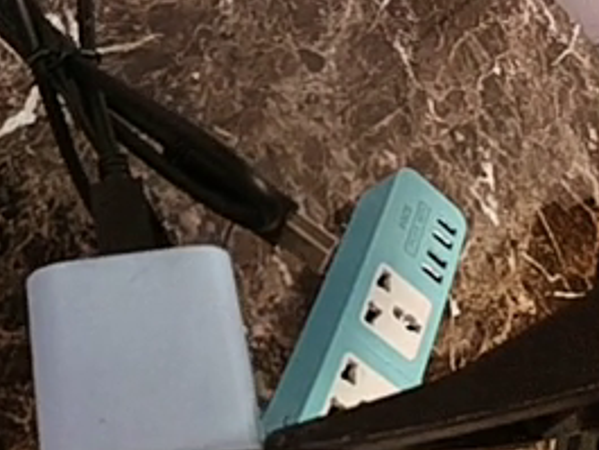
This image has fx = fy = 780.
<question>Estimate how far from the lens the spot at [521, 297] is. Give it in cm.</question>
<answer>That's 44.7 cm.</answer>
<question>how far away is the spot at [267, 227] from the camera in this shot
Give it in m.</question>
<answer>The spot at [267, 227] sits about 0.178 m away.</answer>
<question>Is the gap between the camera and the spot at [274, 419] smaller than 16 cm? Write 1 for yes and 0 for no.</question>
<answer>0</answer>
